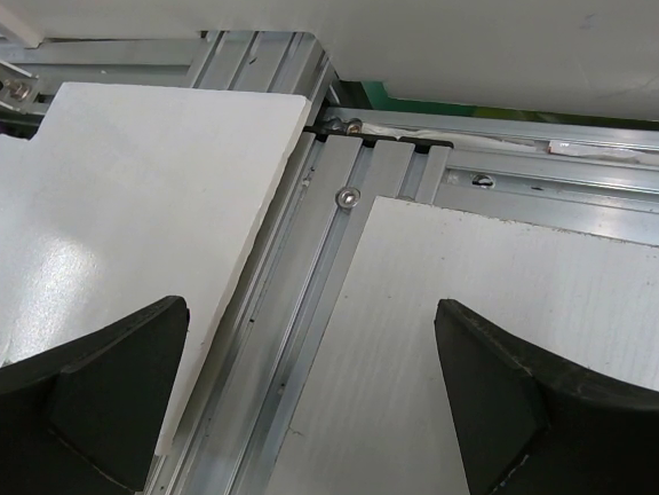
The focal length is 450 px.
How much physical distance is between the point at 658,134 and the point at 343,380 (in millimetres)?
170

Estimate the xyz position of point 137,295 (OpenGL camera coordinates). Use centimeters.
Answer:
(-10.1, -2.5, -23.3)

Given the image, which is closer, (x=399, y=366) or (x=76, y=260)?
(x=399, y=366)

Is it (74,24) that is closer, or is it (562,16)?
(562,16)

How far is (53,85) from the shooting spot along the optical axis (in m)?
0.357

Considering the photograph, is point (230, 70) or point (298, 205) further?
point (230, 70)

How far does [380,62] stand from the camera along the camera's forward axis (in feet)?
0.839

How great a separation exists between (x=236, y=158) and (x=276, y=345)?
0.102 m

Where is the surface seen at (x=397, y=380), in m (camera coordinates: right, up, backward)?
(0.026, -0.052, -0.174)

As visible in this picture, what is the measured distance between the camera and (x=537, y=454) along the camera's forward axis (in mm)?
76

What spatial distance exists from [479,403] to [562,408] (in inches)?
1.54

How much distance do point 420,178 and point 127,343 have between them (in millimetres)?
163

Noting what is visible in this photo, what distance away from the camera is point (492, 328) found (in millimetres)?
112

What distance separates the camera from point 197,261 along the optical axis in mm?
226

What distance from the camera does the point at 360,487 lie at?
0.164 meters

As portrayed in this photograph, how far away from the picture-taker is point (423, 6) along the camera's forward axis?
0.207 m

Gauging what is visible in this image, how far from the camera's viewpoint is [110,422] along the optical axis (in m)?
0.099

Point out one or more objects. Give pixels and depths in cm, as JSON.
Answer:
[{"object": "aluminium frame rail", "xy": [299, 311], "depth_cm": 22.1}]
